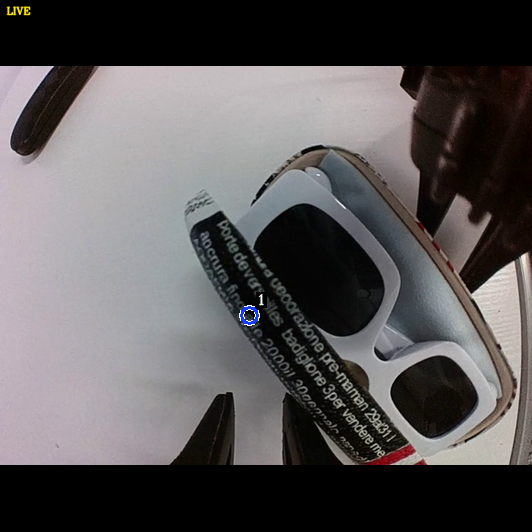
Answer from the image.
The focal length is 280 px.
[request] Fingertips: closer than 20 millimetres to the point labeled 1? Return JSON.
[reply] {"result": false}
